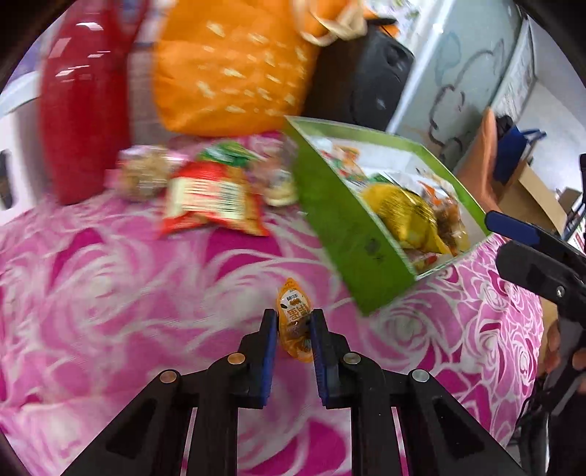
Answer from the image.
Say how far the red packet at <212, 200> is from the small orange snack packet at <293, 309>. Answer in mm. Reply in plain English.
Going straight from the red packet at <212, 200> to the small orange snack packet at <293, 309> covers 109 mm.
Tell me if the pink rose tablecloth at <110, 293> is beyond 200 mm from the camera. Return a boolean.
false
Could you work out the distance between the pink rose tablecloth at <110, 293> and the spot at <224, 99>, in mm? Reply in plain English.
The 3D distance between the pink rose tablecloth at <110, 293> and the spot at <224, 99> comes to 248 mm.
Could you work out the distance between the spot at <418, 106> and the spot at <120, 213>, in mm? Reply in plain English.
The segment joining the spot at <418, 106> and the spot at <120, 213> has a length of 763 mm.
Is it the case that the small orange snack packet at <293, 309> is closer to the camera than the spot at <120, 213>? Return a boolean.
true
